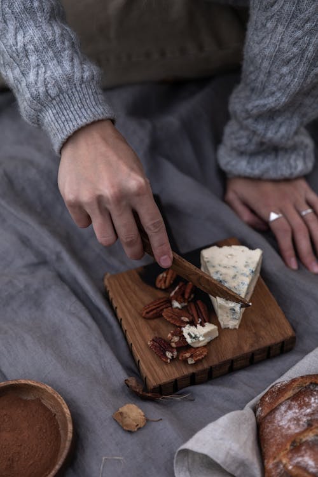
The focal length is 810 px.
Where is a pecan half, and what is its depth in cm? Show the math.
Position in the image: (162, 348)
Endpoints: (149, 339), (174, 357)
Size in pixels = sqrt((174 - 149)^2 + (357 - 339)^2) = 31 px
True size: about 2.9 cm
Depth = focal length * true size / size in pixels = 810 * 2.9 / 31 = 75.8 cm
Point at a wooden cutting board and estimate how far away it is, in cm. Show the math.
Position in the image: (222, 349)
Endpoints: (117, 317), (293, 345)
Size in pixels = sqrt((293 - 117)^2 + (345 - 317)^2) = 178 px
True size: about 17.4 cm
Depth = focal length * true size / size in pixels = 810 * 17.4 / 178 = 79.2 cm
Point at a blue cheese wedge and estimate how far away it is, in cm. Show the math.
Position in the image: (232, 277)
Endpoints: (231, 327), (233, 245)
Size in pixels = sqrt((233 - 231)^2 + (327 - 245)^2) = 82 px
True size: about 8.4 cm
Depth = focal length * true size / size in pixels = 810 * 8.4 / 82 = 83.0 cm
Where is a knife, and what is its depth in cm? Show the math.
Position in the image: (196, 274)
Endpoints: (136, 221), (245, 307)
Size in pixels = sqrt((245 - 136)^2 + (307 - 221)^2) = 139 px
True size: about 13.3 cm
Depth = focal length * true size / size in pixels = 810 * 13.3 / 139 = 77.5 cm
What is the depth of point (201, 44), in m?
1.058
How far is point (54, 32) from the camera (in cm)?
77.7
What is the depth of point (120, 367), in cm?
78.4
